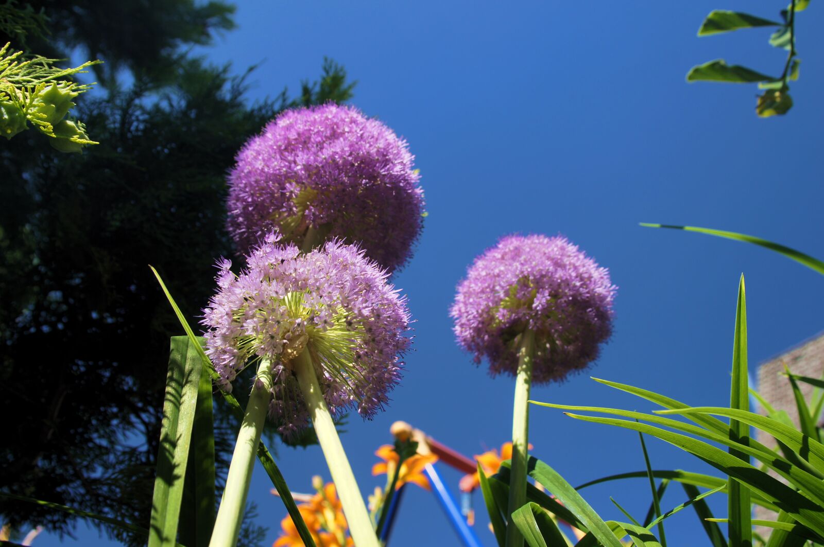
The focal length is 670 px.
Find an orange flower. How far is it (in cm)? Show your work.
Position in the image: (487, 465)
Edge pixels: (460, 488), (531, 444)
Size in the image = sqrt((531 - 460)**2 + (488 - 444)**2) = 84 px
Physical size ~ 8.6 cm
Distance from the camera = focal length * physical size / size in the image = 670 * 8.6 / 84 = 68.6 cm
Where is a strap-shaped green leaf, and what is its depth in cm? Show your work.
Position in the image: (724, 73)
Edge pixels: (687, 72), (775, 78)
Size in the image = sqrt((775 - 687)**2 + (78 - 72)**2) = 88 px
Physical size ~ 5.2 cm
Distance from the camera = focal length * physical size / size in the image = 670 * 5.2 / 88 = 39.6 cm
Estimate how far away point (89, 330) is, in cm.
58.4
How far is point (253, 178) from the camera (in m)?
0.400
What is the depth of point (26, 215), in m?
0.574
